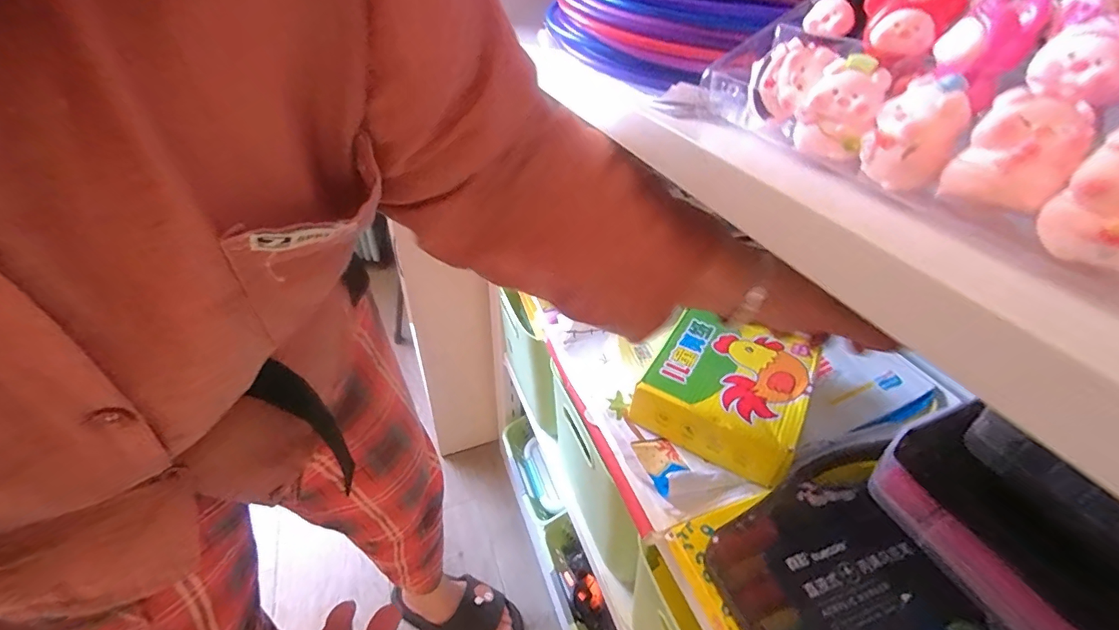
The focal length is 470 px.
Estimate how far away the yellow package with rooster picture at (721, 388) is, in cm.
41.7
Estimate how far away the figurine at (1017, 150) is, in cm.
14.9
